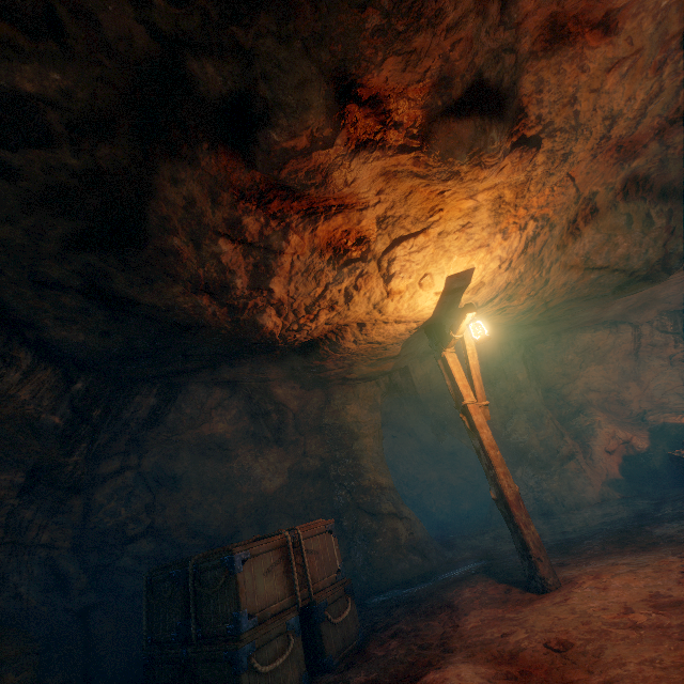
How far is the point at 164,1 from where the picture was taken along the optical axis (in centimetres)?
235

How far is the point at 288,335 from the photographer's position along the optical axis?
5.47m

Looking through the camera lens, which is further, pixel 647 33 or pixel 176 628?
pixel 176 628

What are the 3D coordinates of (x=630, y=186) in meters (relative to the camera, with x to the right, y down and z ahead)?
(5.07, -2.74, 6.02)

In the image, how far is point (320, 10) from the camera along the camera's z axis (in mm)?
2430

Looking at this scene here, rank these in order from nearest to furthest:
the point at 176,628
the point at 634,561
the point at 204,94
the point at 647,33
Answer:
the point at 204,94 < the point at 647,33 < the point at 176,628 < the point at 634,561

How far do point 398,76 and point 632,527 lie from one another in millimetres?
8878

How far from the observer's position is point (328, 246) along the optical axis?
461 cm

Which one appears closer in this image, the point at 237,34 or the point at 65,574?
the point at 237,34

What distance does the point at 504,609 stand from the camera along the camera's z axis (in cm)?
492

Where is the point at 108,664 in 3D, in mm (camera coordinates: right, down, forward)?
(-3742, 5164, 5480)

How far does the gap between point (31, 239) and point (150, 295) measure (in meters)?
1.24

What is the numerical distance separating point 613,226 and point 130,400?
9.97 meters

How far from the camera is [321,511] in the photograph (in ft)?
30.3

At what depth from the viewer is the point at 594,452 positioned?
36.2 ft

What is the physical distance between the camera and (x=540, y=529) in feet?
30.7

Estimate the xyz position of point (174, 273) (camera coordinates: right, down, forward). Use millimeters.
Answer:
(-2059, -849, 4211)

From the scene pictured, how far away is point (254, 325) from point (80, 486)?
4400 mm

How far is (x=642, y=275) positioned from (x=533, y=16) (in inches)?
260

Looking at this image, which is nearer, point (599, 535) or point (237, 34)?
point (237, 34)

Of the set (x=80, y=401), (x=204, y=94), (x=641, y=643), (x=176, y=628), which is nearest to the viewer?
(x=204, y=94)

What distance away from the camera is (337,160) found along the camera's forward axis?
3191mm

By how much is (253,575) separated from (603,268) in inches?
330
